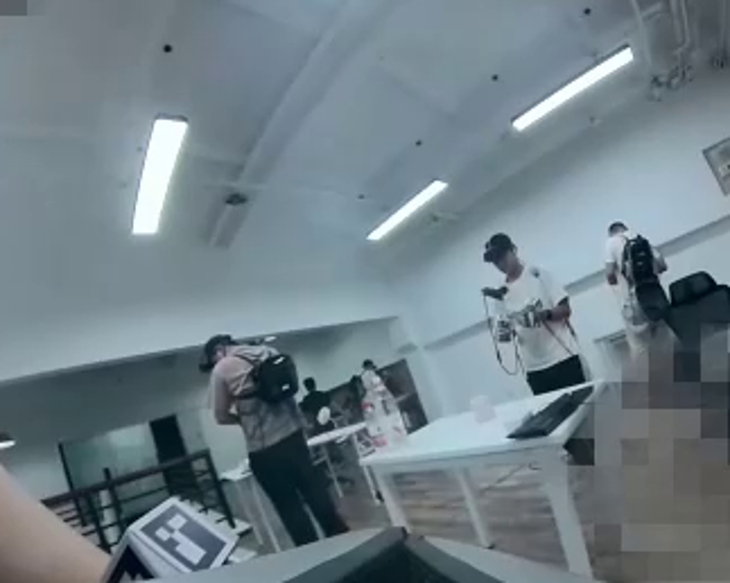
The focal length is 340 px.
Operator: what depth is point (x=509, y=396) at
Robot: Estimated at 4.745 m.
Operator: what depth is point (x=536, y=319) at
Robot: Estimated at 1.698 m.
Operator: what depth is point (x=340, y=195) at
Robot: Estimated at 4.388 m.
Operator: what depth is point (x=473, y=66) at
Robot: Estimated at 2.976 m.
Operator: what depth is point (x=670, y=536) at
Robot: Estimated at 0.870 m.
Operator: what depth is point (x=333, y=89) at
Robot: Estimated at 2.725 m.
